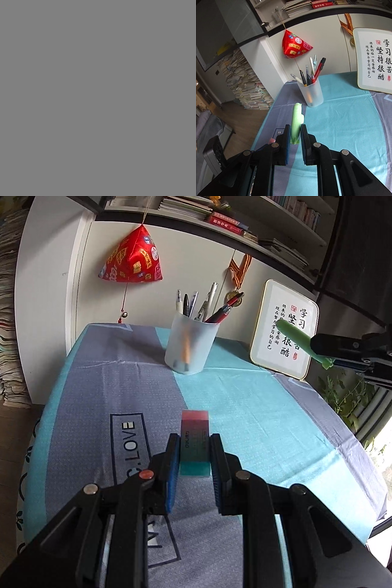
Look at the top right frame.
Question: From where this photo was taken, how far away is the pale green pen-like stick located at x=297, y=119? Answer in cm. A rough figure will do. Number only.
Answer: 13

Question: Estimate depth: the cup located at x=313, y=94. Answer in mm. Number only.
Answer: 295

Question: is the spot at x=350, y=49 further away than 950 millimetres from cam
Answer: no

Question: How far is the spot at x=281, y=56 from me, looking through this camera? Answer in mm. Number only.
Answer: 667

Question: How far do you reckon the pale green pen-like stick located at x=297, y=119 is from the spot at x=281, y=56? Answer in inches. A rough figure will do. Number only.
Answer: 26

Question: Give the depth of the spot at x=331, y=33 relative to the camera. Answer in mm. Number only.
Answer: 442

